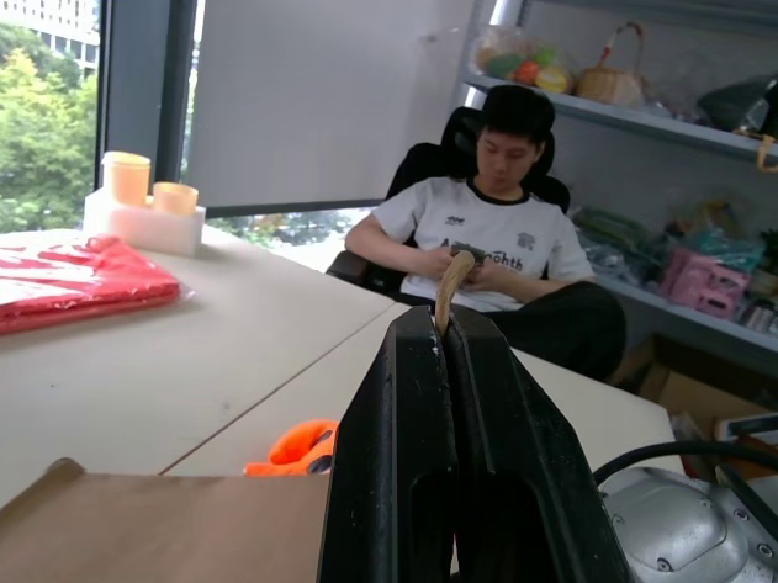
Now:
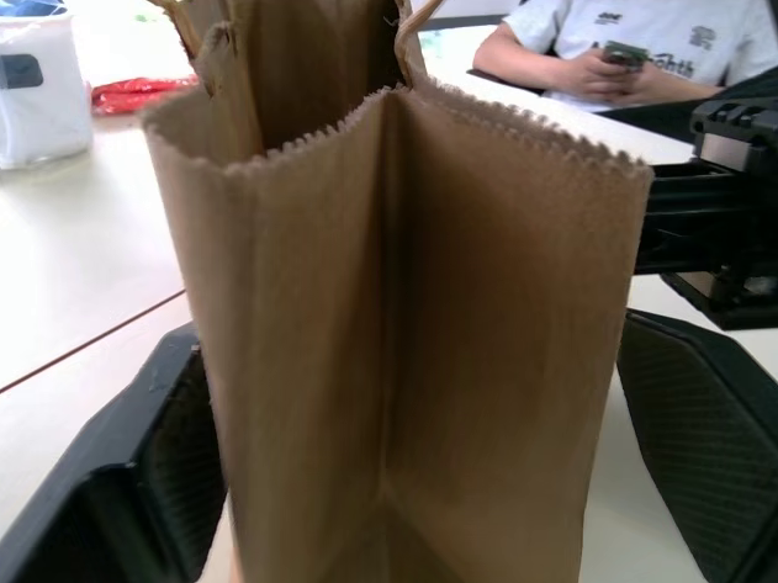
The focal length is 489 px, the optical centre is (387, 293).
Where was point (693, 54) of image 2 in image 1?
[521, 253]
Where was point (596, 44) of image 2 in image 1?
[446, 242]
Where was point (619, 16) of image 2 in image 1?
[463, 220]
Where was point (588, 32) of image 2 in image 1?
[440, 230]
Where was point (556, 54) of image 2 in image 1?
[415, 244]
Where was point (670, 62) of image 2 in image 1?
[504, 258]
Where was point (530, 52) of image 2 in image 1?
[394, 241]
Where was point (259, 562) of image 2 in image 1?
out of view
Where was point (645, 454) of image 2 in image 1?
out of view
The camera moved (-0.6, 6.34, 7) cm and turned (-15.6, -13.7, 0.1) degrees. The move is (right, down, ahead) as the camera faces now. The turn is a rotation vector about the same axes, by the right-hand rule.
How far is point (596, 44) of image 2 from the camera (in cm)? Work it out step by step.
Match in image 1: (446, 242)
Lens distortion: small
With the camera's turn undone = (446, 242) rotated by (15.6, 13.7, -0.1) degrees = (580, 91)
Parallax in y = 91 - 44 = 47 px
Pixels from centre = 91 - 293 = -202 px
Depth = (focal length × move down - pixels from centre × move ahead) / parallax = (489 × 6.34 - (-202) × 7) / 47 = (3100.26 - (-1414)) / 47 = 4514.26 / 47 = 96.0 cm
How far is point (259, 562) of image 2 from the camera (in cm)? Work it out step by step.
Match in image 1: out of view, so can't triangulate
Estimated depth ≈ 6.6 cm
